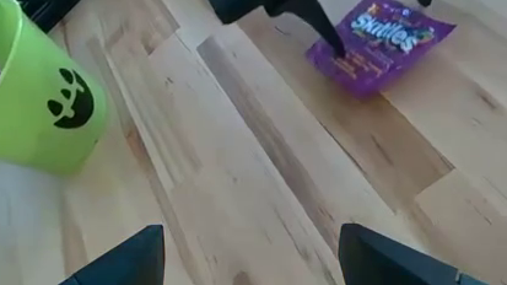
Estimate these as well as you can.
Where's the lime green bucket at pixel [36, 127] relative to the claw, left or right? left
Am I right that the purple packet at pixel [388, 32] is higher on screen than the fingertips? yes
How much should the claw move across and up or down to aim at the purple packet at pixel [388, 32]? right 104 mm / up 51 mm
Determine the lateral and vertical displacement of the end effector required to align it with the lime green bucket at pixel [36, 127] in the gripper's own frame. left 172 mm / down 27 mm
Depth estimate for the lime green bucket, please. around 342 mm
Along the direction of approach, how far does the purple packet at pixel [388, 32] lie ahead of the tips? around 197 mm
